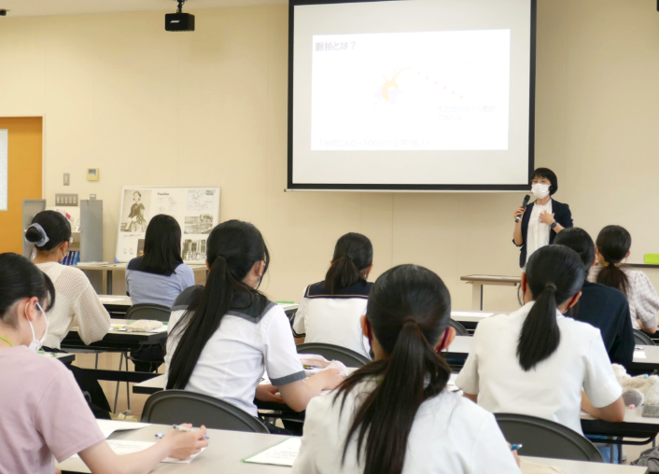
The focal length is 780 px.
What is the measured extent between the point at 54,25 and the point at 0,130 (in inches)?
49.2

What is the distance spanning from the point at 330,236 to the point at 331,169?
0.70 m

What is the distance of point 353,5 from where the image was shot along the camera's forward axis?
6.68m

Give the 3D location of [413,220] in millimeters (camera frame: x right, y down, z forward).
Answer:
(751, -146, 7026)

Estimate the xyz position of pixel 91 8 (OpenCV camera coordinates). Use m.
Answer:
(-2.31, -2.21, 7.53)

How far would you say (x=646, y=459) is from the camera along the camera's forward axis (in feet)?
9.04

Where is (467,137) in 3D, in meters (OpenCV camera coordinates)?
(1.15, -0.83, 6.52)

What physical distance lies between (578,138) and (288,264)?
280 centimetres

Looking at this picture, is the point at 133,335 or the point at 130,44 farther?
the point at 130,44

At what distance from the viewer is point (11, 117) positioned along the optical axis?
26.4ft

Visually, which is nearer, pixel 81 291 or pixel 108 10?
pixel 81 291

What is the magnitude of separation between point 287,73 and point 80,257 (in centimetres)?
268

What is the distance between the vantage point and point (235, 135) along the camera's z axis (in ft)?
24.3

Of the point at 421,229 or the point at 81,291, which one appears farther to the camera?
the point at 421,229

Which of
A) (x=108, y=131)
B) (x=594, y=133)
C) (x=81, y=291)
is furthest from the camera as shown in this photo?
(x=108, y=131)

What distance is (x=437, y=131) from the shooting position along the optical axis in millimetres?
6602

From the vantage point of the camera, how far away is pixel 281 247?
7.34 metres

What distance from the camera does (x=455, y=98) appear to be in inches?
258

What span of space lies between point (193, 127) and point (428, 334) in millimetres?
6504

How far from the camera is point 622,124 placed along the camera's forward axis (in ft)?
21.3

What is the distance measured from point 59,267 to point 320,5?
4144mm

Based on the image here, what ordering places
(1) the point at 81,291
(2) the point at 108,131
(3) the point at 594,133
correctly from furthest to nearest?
1. (2) the point at 108,131
2. (3) the point at 594,133
3. (1) the point at 81,291

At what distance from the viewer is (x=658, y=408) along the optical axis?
7.12 feet
